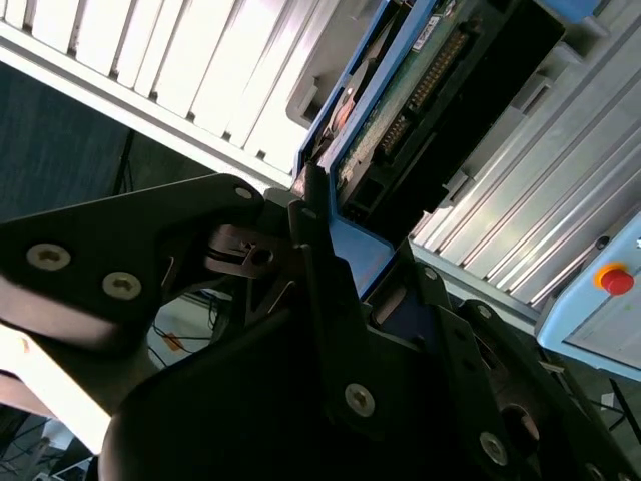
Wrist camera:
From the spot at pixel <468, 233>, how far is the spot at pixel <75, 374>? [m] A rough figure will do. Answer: 0.46 m
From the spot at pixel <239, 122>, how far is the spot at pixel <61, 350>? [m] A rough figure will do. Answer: 0.37 m
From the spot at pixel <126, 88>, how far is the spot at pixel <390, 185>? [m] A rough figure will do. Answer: 0.36 m
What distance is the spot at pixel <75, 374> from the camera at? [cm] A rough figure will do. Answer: 6 cm
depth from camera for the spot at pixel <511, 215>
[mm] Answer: 455 mm
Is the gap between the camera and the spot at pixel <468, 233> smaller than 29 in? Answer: yes
